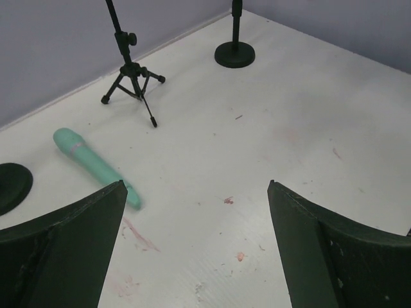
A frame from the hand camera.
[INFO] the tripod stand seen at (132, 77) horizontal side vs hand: left
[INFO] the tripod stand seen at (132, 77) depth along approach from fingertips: 38 centimeters
